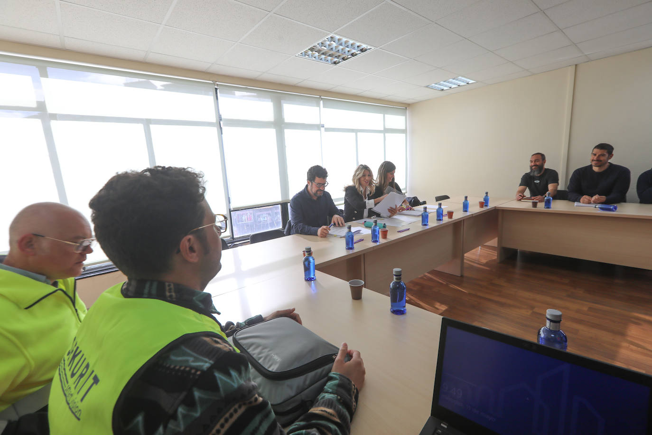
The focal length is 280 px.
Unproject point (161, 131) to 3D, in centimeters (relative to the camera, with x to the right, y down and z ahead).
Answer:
(-215, -112, 369)

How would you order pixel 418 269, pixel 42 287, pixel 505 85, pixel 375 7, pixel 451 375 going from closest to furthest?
1. pixel 451 375
2. pixel 42 287
3. pixel 375 7
4. pixel 418 269
5. pixel 505 85

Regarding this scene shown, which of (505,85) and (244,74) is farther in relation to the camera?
(505,85)

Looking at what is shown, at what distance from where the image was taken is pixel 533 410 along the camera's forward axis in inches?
22.9

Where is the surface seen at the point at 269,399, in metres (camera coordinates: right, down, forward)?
(-0.15, 0.47, 0.73)

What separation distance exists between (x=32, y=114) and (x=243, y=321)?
3.52 m

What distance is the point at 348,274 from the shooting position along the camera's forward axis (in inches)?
88.3

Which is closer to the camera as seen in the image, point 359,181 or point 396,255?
point 396,255

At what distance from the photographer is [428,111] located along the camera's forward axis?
21.0 ft

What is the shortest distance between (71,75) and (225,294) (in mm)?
3360

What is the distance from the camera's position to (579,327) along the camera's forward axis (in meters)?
2.32

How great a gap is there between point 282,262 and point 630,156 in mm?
5366

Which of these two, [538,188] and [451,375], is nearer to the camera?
[451,375]

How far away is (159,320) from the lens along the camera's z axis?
53 centimetres

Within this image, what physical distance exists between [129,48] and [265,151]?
2130 mm

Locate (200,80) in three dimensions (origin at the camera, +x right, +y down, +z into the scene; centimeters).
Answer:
(-174, -189, 390)

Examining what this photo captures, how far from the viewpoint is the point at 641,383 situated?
48 centimetres

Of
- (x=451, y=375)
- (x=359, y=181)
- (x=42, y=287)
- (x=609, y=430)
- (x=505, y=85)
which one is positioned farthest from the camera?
(x=505, y=85)

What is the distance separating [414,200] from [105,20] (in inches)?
162

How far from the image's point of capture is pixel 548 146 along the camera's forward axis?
487 cm

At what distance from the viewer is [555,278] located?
3248mm

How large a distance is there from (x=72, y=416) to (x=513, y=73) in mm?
6098

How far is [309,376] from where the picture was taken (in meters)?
0.79
